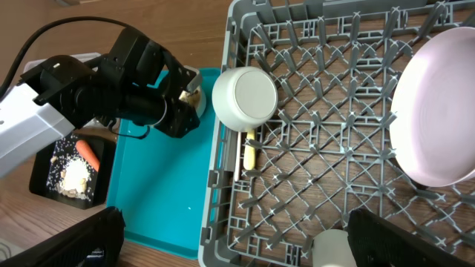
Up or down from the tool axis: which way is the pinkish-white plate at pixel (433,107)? down
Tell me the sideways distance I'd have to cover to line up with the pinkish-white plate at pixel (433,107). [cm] 25.3 right
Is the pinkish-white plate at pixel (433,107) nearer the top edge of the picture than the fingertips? Yep
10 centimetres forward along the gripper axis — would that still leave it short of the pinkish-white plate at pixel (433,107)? Yep
